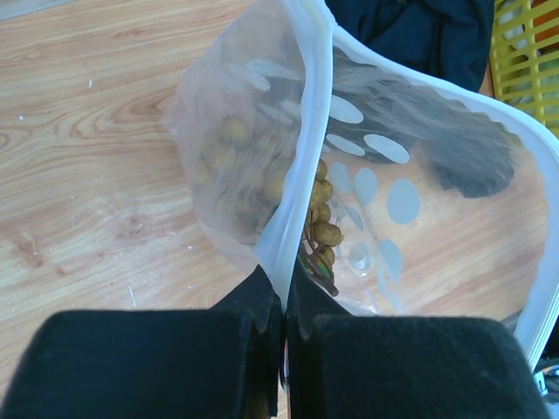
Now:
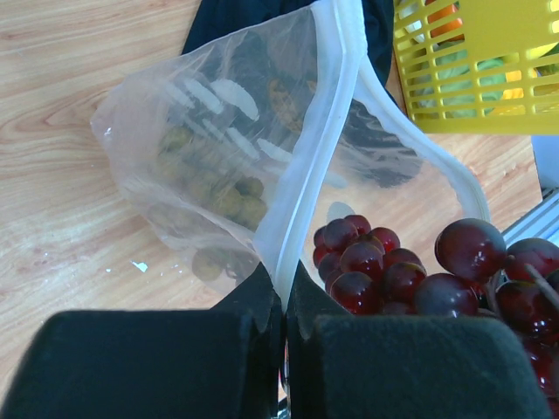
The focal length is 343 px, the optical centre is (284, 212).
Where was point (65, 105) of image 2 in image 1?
[173, 93]
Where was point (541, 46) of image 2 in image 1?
out of view
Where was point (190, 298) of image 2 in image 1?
hidden
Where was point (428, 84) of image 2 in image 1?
[527, 92]
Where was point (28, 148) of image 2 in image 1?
[138, 129]
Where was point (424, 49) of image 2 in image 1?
[523, 55]
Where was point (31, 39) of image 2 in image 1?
[153, 35]
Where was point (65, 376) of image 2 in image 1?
on the gripper
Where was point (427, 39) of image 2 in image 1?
[530, 44]
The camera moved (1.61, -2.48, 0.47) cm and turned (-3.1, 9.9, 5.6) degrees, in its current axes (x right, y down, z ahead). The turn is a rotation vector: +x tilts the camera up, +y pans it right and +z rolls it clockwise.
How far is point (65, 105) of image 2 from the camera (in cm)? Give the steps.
Match in image 1: (173, 93)
Lens distortion: small
Without the rotation = (173, 93) rotated by (3.1, -9.9, -5.6) degrees = (86, 77)
Shift in y = 77 - 105 = -28 px
Pixels from centre = 77 - 212 = -135 px
Depth = (focal length * move down - pixels from centre * move ahead) / shift = (343 * (-2.48) - (-135) * 0.47) / (-28) = (-850.64 - (-63.45)) / (-28) = -787.19 / (-28) = 28.1 cm
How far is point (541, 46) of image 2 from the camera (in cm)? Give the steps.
Match in image 1: out of view, so can't triangulate
Depth by eye ~ 27.2 cm
